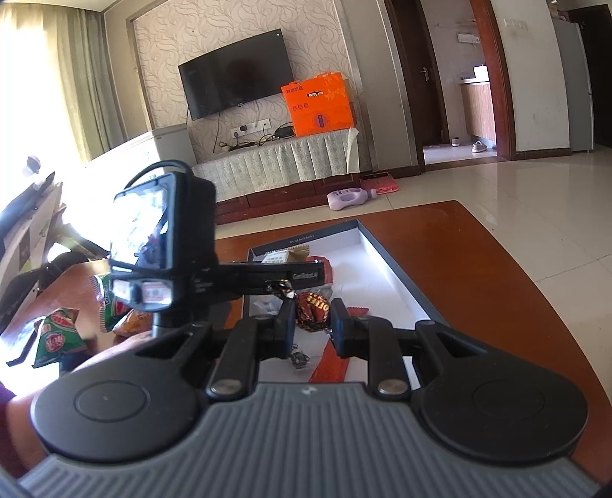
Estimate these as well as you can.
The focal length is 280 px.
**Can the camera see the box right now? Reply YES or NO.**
YES

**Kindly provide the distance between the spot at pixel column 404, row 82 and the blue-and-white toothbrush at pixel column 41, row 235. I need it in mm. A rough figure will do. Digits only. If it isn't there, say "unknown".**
unknown

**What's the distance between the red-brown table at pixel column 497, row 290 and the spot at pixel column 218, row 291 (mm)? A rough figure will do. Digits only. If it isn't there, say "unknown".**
284

